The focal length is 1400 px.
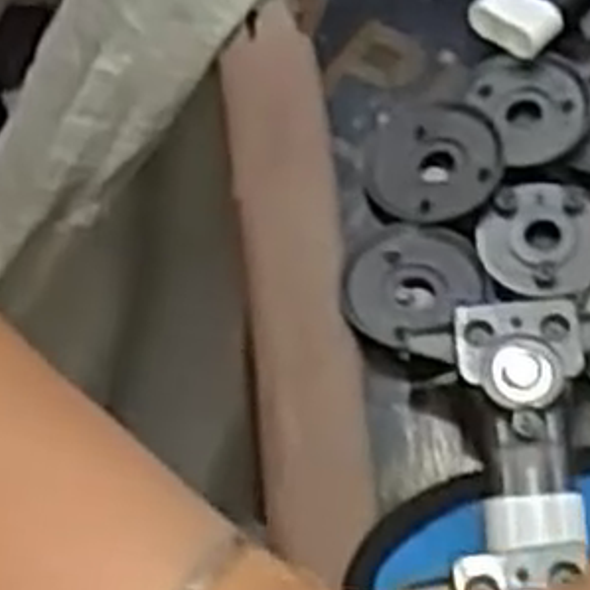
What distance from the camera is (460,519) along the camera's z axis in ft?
1.200

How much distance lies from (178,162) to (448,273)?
21.0 centimetres

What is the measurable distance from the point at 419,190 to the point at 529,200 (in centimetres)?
3.3

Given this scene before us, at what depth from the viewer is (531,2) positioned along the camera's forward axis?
0.428 metres

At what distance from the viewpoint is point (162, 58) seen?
1.573 ft

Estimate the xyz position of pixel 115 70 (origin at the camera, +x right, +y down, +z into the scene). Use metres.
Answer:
(-0.062, -0.078, 0.488)

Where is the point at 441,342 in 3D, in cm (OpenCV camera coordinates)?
(3.9, 1.3, 38.0)

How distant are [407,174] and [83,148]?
5.34 inches

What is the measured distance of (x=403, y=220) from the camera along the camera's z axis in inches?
16.31

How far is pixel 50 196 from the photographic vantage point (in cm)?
51.2

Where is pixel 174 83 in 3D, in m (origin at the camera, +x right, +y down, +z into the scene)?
(-0.041, -0.072, 0.482)

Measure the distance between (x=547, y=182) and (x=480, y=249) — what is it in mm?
30

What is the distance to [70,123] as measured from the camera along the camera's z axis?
1.642ft

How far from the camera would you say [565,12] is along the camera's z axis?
0.431 m

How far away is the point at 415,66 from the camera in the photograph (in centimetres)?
45.1

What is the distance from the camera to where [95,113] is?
0.496m
